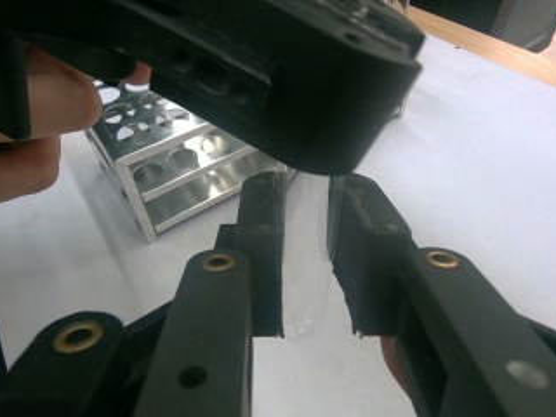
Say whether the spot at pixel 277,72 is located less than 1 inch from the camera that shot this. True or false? False
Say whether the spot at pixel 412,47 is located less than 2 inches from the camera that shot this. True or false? False
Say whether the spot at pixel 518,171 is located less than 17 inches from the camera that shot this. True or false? True
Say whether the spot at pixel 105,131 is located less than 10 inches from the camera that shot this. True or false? True
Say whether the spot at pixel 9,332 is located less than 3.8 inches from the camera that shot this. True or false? False
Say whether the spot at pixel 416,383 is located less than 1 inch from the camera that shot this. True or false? False
